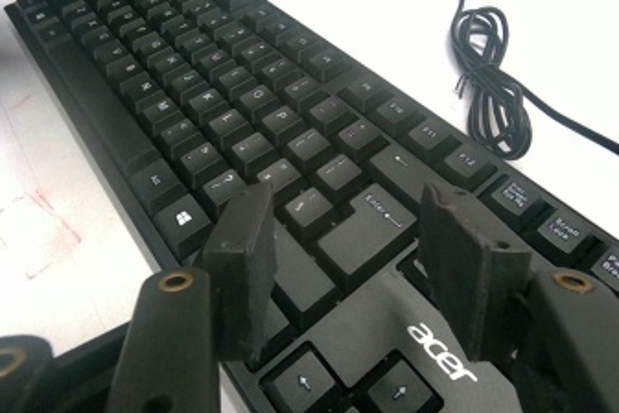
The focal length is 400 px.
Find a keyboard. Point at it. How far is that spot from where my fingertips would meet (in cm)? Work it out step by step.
Where the fingertips would meet: pixel (344, 221), depth ≈ 11.2 cm
Keyboard: pixel (216, 100), depth ≈ 18.5 cm
Forward = object depth − fingertip depth = 18.5 − 11.2 = 7.3 cm
Right of the fingertips ≈ -5.3 cm
Down from the fingertips ≈ -5.1 cm
Distance = √(forward² + right² + down²) = √(7.3² + (-5.3)² + (-5.1)²) = 10.4 cm
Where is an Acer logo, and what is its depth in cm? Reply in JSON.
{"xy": [435, 349], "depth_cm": 11.9}
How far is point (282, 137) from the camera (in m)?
0.17
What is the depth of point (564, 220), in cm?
13.8
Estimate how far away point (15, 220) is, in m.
0.17
